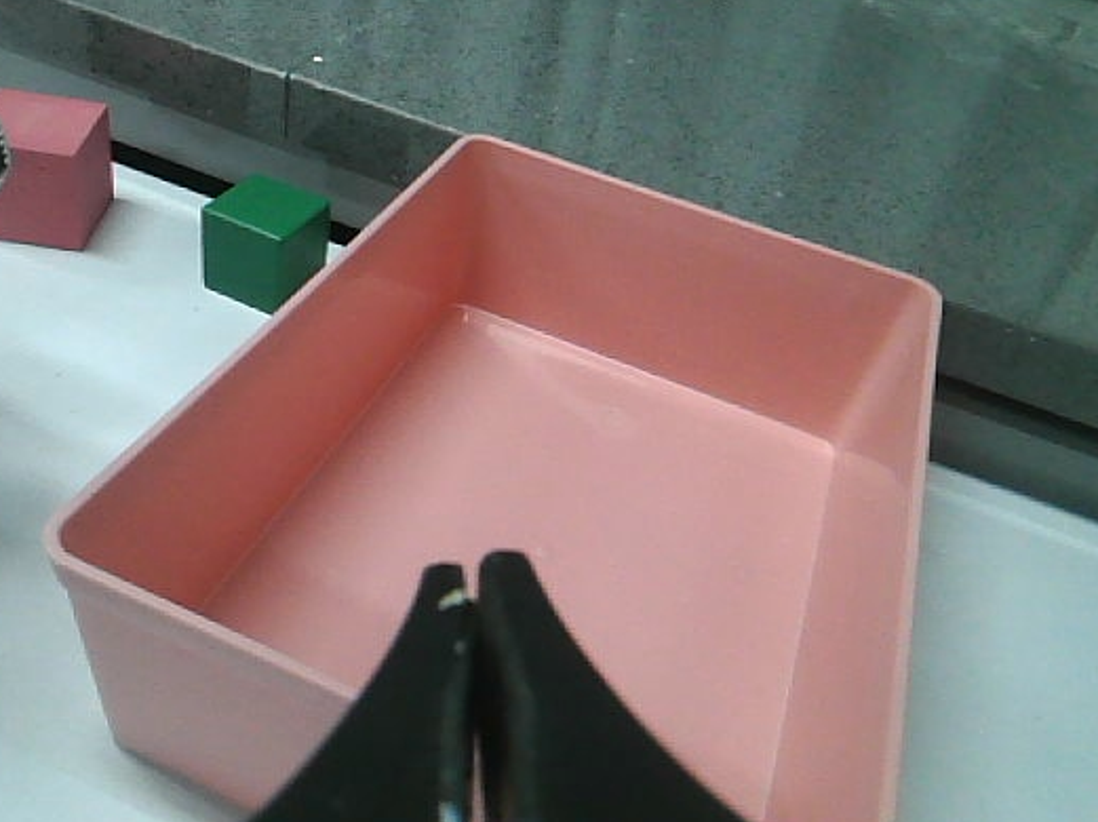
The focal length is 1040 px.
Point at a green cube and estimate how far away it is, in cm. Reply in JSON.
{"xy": [266, 230], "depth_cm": 52.7}
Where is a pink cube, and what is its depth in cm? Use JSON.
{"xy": [55, 194], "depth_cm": 54.8}
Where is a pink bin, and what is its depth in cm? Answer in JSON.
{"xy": [626, 384], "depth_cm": 54.7}
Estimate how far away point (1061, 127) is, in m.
0.699
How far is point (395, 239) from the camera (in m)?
0.462
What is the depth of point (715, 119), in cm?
61.7
